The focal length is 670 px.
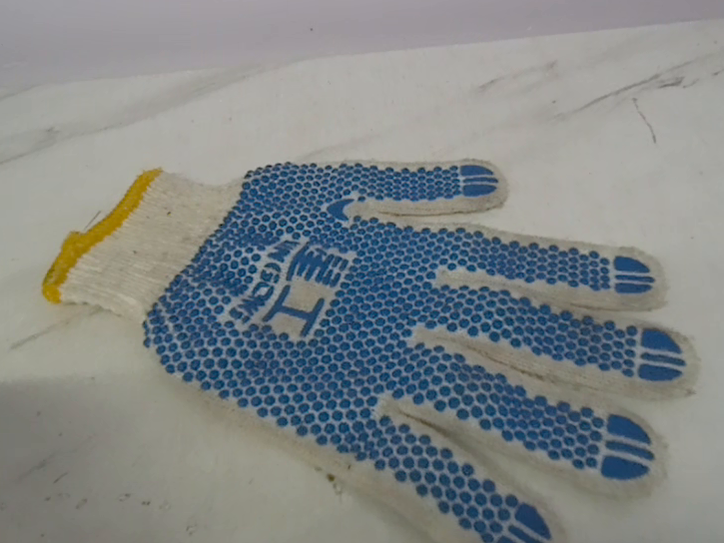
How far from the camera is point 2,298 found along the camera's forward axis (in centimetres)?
25.8

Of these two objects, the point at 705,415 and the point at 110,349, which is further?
the point at 110,349

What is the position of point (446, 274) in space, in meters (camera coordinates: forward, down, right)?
(0.245, 0.001, 0.031)

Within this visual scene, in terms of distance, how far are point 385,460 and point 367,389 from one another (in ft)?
0.087

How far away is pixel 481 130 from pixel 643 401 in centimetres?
15.4

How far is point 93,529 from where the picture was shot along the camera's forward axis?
18.8 cm

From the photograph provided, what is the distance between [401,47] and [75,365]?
0.262m

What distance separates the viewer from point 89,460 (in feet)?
0.669

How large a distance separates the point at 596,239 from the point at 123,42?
0.287 m

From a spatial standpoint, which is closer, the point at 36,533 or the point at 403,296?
the point at 36,533

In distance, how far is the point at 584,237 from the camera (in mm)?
264

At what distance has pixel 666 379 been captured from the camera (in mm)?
208

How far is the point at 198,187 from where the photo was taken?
289 mm

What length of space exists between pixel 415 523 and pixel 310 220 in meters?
0.128

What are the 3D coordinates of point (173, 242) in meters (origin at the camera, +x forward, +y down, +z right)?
(0.265, -0.011, -0.074)

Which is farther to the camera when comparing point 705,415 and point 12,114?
point 12,114

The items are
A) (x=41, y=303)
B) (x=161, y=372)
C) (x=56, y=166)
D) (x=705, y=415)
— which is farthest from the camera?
(x=56, y=166)

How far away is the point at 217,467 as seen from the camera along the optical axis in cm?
20.0

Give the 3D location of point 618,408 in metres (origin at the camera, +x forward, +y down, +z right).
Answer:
(0.203, 0.038, 0.078)

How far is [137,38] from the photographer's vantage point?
0.390m

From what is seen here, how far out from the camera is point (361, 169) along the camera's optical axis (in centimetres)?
29.1

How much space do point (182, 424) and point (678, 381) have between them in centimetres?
15.5

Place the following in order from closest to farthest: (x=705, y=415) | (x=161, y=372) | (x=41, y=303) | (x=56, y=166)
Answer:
(x=705, y=415) → (x=161, y=372) → (x=41, y=303) → (x=56, y=166)
